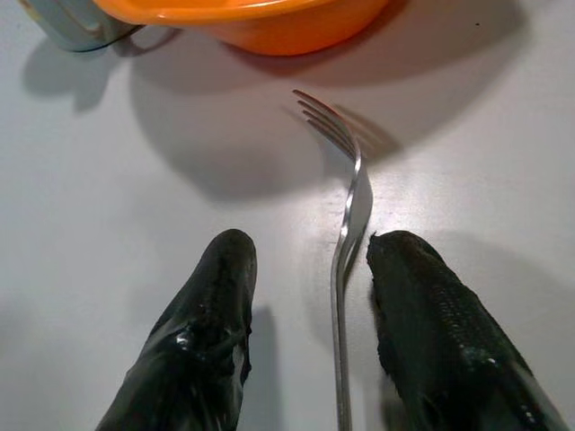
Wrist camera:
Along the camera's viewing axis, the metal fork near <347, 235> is 0.115 m out.
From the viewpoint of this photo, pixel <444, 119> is 0.133 m away.
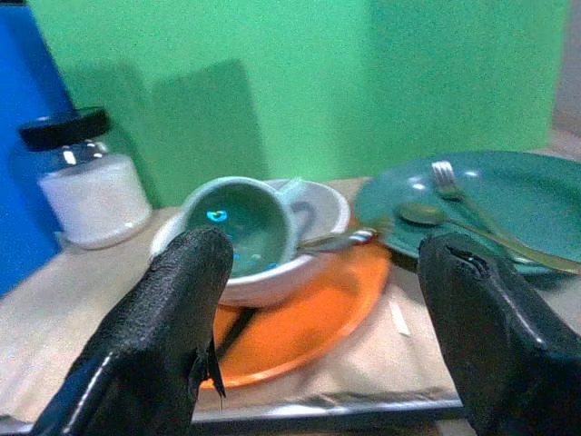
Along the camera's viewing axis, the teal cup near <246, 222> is 0.277 m out.
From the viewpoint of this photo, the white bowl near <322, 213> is 0.297 m away.
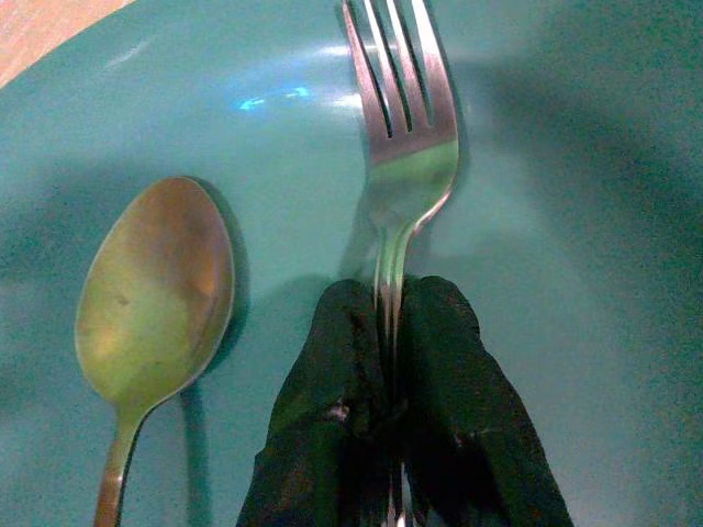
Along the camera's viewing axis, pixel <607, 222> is 0.098 m out.
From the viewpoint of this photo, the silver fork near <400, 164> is 0.104 m away.
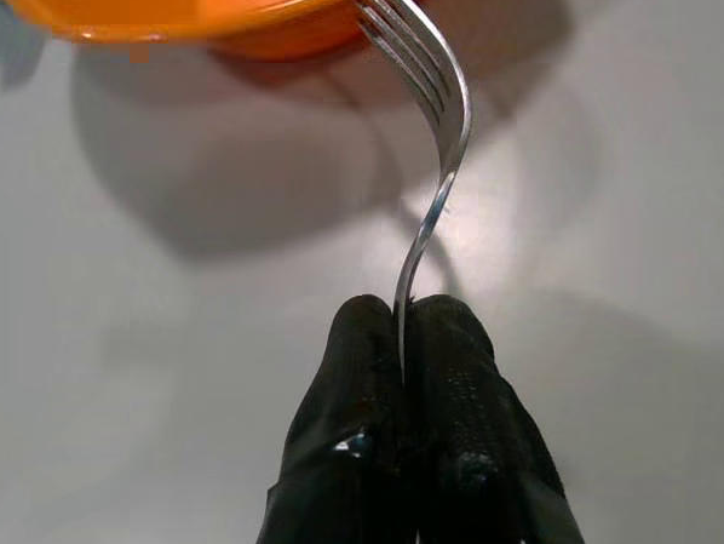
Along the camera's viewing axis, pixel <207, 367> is 0.138 m out.
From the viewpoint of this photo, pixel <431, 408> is 0.066 m away.
